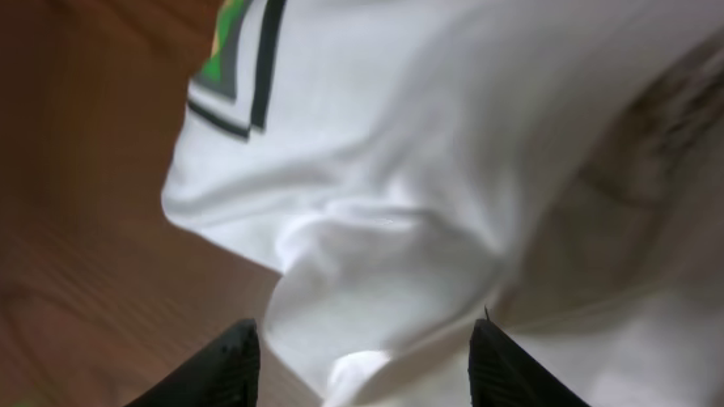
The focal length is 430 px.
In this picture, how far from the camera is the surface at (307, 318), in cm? 16.6 centimetres or so.
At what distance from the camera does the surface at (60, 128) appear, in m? It's about 0.263 metres away.
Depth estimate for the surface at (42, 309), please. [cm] Around 29.7 centimetres.
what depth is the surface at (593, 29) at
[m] 0.136 metres from the camera.
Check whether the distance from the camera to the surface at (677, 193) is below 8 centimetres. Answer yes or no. no
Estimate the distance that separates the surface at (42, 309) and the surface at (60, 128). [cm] Around 13.0 centimetres.
